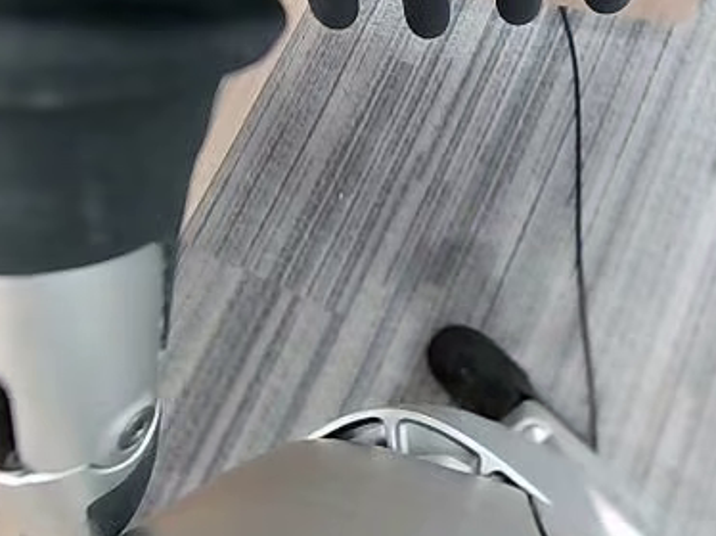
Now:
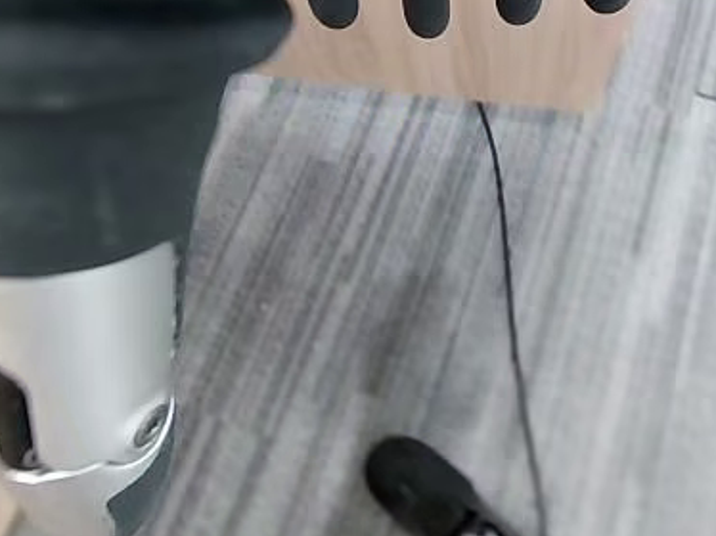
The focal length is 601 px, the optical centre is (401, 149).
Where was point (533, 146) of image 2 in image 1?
[616, 59]
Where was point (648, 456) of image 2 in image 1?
[705, 368]
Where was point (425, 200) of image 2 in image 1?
[501, 108]
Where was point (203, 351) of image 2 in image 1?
[285, 233]
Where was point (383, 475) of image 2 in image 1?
[444, 357]
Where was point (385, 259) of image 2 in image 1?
[458, 161]
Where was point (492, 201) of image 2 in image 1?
[569, 113]
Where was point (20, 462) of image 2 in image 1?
on the gripper
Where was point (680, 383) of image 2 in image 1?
out of view
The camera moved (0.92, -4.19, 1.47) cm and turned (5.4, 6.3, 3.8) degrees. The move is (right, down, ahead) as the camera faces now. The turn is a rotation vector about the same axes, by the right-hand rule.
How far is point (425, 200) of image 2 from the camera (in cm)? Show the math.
In image 1: (501, 108)
Lens distortion: small
Corrected for the turn = (501, 108) rotated by (-5.4, -6.3, -3.8) degrees = (433, 161)
Disparity in y = 161 − 200 = -39 px
Pixels from centre = 161 − 149 = 12 px
Depth = (focal length × move down − pixels from centre × move ahead) / disparity = (601 × (-4.19) − 12 × 1.47) / (-39) = (-2518.19 − 17.64) / (-39) = -2535.83 / (-39) = 65.0 cm
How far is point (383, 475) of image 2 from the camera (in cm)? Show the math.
In image 1: (444, 357)
Lens distortion: small
Corrected for the turn = (444, 357) rotated by (-5.4, -6.3, -3.8) degrees = (394, 421)
Disparity in y = 421 − 475 = -54 px
Pixels from centre = 421 − 149 = 272 px
Depth = (focal length × move down − pixels from centre × move ahead) / disparity = (601 × (-4.19) − 272 × 1.47) / (-54) = (-2518.19 − 399.84) / (-54) = -2918.03 / (-54) = 54.0 cm
